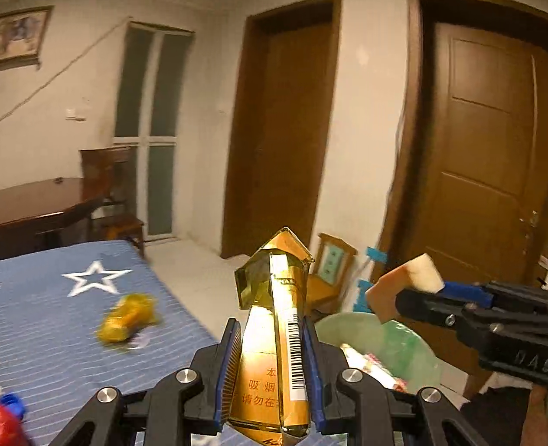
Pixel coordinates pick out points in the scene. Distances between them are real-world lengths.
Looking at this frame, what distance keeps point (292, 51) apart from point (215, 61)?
2.450 feet

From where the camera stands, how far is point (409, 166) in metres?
1.19

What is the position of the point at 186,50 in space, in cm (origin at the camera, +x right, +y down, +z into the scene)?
(-80.6, -166.8, 204.5)

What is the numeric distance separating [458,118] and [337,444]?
1.55 m

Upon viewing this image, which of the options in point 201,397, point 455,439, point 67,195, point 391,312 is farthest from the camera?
point 67,195

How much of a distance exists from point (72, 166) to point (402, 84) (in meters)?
2.27

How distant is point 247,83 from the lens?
1.92 metres

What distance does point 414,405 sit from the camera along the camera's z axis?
5.6 centimetres

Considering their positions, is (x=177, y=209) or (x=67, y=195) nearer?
(x=67, y=195)

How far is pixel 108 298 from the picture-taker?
391 millimetres

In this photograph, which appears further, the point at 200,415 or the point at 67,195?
the point at 67,195

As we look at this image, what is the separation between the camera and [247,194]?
224.5 cm

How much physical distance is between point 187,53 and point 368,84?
70.14 inches

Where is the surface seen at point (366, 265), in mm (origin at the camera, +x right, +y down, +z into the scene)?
(499, 223, 1367)

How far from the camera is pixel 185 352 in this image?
317 mm

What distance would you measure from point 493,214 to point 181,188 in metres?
2.48

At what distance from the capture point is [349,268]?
1434mm

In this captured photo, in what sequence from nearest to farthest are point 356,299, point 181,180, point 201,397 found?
point 201,397, point 356,299, point 181,180

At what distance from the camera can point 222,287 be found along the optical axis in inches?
71.42

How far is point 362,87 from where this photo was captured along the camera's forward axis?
4.113ft

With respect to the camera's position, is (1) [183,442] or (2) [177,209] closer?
(1) [183,442]

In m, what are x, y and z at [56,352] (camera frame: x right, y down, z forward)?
(-0.307, 0.168, 0.244)

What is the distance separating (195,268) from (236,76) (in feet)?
5.19
